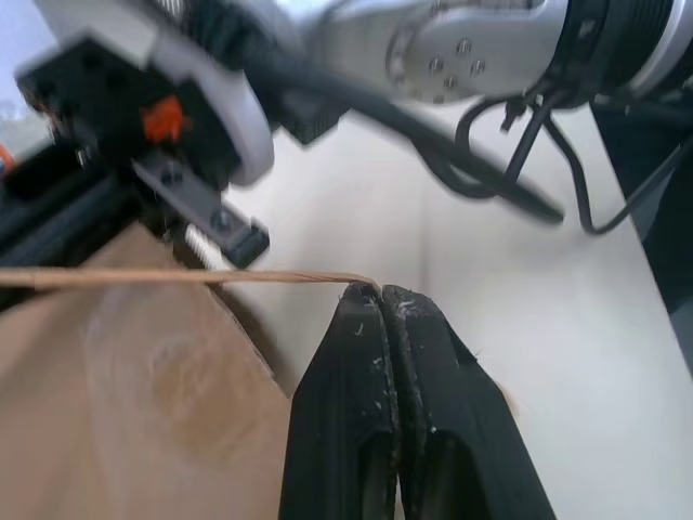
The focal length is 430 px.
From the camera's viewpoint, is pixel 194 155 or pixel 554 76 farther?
pixel 554 76

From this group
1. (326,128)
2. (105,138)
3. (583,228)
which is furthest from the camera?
(583,228)

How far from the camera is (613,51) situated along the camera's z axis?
169 millimetres

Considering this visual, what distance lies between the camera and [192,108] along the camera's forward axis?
0.127 meters

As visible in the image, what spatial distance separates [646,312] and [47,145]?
292 millimetres

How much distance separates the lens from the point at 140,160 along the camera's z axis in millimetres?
122

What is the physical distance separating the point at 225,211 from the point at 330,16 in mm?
82

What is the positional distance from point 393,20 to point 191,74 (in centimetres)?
7.6

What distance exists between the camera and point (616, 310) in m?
0.244

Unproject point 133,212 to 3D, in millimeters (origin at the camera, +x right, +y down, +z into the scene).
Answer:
(-68, -16, 135)

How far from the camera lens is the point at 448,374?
0.063 m

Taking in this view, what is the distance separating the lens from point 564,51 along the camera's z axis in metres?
0.169

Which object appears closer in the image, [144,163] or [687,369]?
[144,163]

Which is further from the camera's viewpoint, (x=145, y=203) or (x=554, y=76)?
(x=554, y=76)

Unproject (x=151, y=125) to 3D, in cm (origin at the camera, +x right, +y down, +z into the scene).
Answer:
(-5.5, -3.9, 12.0)

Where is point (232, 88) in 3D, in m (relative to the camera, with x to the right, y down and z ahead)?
(-0.034, -0.052, 0.128)

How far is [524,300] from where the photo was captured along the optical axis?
259mm

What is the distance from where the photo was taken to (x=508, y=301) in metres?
0.260

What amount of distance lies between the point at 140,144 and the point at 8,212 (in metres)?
0.040

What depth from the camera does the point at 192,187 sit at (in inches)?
4.79

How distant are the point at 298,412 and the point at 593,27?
18.3 centimetres

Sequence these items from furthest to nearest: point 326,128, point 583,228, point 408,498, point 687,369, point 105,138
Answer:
point 583,228, point 687,369, point 326,128, point 105,138, point 408,498
